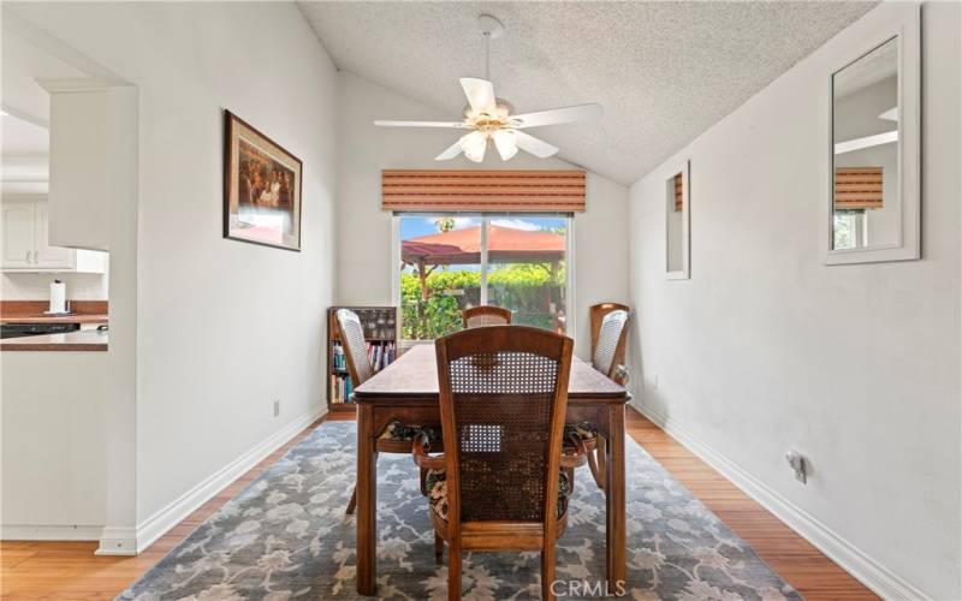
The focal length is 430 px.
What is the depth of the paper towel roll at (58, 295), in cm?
466.4
